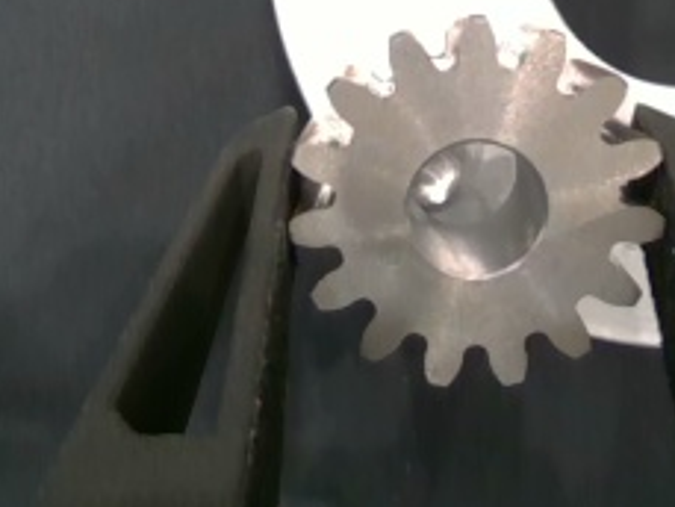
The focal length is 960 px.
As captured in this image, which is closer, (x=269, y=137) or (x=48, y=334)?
(x=269, y=137)

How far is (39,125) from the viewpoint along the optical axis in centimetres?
17.8

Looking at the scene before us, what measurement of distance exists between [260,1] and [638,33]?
64mm

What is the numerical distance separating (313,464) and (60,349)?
5.4 cm

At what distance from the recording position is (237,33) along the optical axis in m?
0.167

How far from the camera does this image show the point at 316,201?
0.109 meters

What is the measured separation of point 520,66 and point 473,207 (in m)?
0.018

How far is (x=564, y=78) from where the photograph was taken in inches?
4.02

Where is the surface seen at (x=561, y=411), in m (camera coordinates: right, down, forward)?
(0.041, 0.028, 0.174)

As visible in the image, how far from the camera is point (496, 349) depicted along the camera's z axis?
0.355 ft

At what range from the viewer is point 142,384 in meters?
0.085

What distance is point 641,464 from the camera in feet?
0.571

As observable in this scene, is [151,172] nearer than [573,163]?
No

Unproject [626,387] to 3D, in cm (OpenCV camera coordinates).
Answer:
(5.2, 2.4, 17.1)

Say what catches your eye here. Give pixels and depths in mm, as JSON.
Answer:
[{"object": "planetary gear", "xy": [470, 213], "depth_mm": 111}]

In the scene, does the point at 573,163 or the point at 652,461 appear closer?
the point at 573,163

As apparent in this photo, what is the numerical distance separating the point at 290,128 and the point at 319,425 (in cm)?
8.4

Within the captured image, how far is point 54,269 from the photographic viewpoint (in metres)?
0.185
